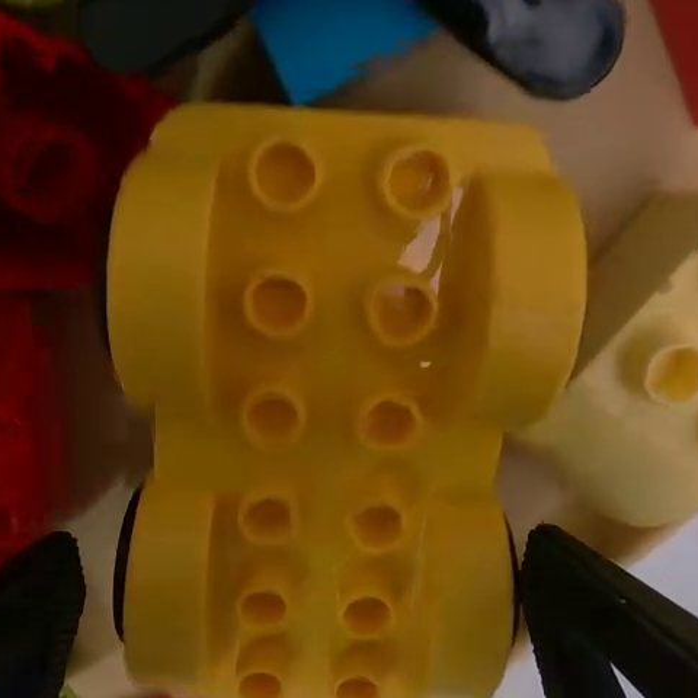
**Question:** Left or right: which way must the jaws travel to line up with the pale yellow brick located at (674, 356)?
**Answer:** Right

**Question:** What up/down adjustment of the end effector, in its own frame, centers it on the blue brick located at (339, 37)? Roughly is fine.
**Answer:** 3 inches up

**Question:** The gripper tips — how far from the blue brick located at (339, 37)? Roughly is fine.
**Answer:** ~3 inches

